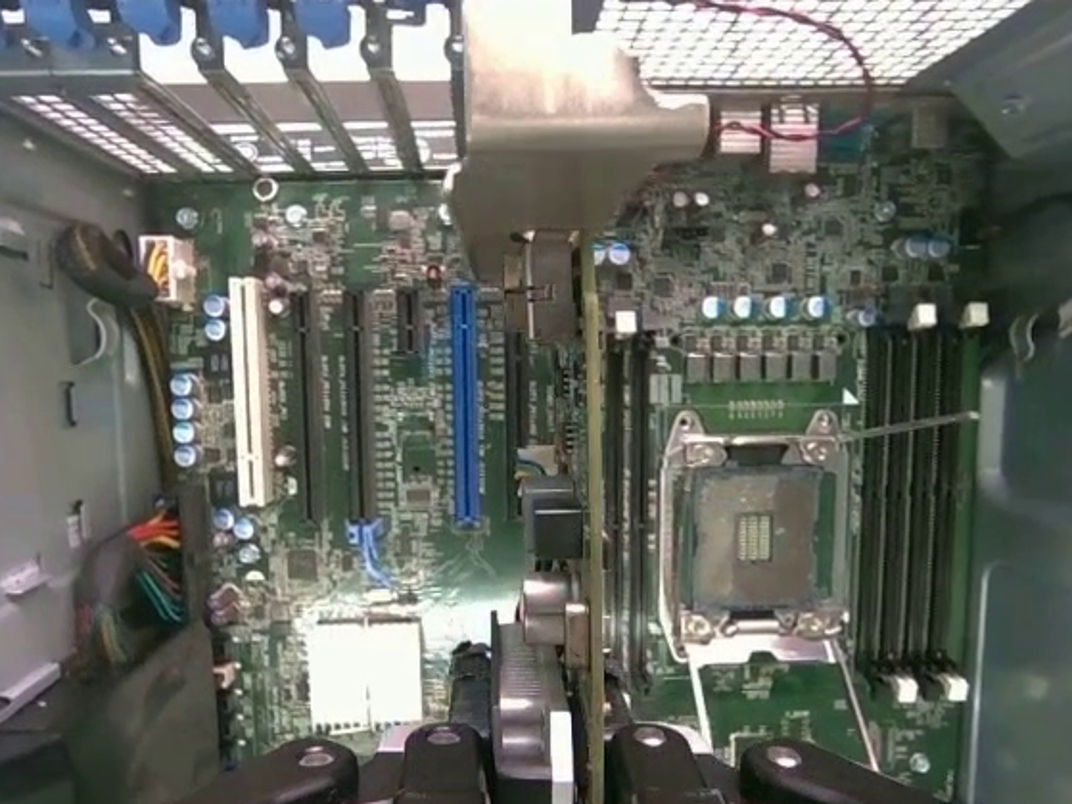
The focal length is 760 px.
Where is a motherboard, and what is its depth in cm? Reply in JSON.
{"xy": [369, 409], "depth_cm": 29.6}
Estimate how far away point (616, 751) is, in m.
0.106
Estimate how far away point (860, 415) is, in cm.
30.1
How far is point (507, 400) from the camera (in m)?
0.295
